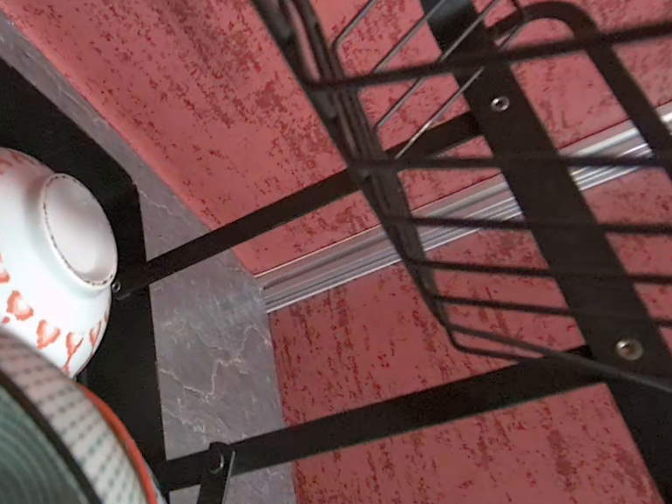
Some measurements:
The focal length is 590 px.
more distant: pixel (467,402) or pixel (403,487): pixel (403,487)
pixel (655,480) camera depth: 0.196 meters
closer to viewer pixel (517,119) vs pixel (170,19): pixel (517,119)
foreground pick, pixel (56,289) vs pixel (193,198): pixel (56,289)
